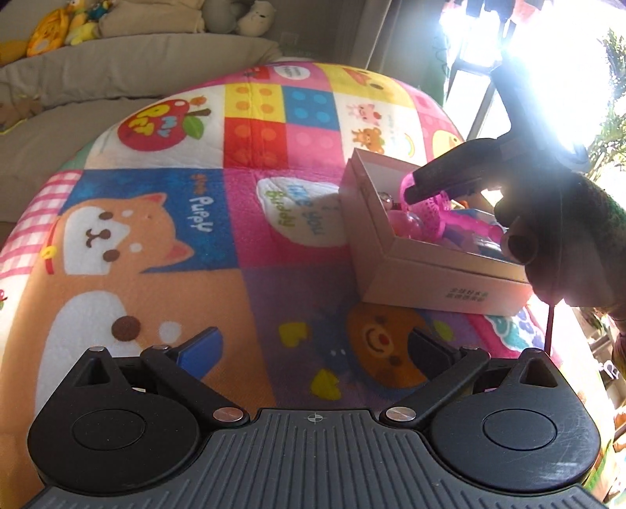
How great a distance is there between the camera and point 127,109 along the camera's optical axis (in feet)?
2.447

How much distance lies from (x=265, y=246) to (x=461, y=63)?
134.57 inches

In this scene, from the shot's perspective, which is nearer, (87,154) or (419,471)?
(419,471)

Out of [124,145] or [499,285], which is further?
[124,145]

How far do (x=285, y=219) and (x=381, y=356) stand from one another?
176 millimetres

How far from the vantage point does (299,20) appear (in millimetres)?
997

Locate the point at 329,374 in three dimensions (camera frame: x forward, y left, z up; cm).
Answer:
(18.5, -1.1, -7.7)

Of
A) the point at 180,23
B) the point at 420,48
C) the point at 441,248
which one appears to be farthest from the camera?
the point at 420,48

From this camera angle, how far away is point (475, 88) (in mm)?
2295

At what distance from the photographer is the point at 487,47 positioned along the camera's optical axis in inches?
70.43

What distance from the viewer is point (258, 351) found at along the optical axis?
18.6 cm

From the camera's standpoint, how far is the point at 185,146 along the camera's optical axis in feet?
1.170

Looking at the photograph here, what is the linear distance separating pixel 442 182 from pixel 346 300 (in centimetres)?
12.2

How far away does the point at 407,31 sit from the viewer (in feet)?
2.760

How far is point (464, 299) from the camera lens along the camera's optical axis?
24.6cm

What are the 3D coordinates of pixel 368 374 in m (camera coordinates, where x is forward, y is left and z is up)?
(0.191, -0.038, -0.081)

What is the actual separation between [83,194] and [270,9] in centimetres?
116.3

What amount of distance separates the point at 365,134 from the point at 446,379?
49.7cm

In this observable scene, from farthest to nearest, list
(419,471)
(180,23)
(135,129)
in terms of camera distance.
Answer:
(180,23) > (135,129) > (419,471)

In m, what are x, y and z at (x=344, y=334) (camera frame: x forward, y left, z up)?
(0.214, -0.023, -0.057)

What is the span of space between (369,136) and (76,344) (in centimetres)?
52.3

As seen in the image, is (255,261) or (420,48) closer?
(255,261)

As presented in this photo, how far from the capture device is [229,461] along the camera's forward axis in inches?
1.79
